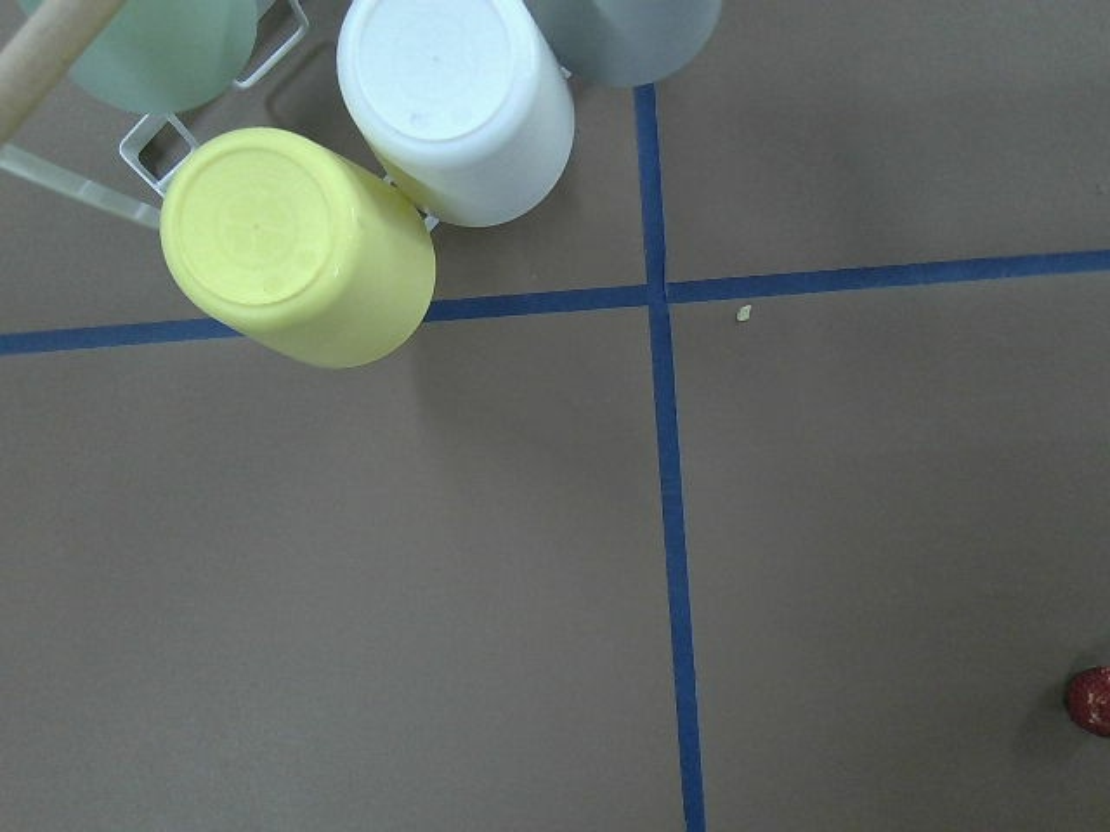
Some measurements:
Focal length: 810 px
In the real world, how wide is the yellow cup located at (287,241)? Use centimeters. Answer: 5.8 cm.
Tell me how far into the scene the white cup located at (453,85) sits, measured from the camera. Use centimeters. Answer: 22.4 cm.
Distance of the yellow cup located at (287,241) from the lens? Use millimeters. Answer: 225 mm.
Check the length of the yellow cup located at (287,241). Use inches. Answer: 3.8 in.
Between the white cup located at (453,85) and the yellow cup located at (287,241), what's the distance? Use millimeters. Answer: 64 mm.
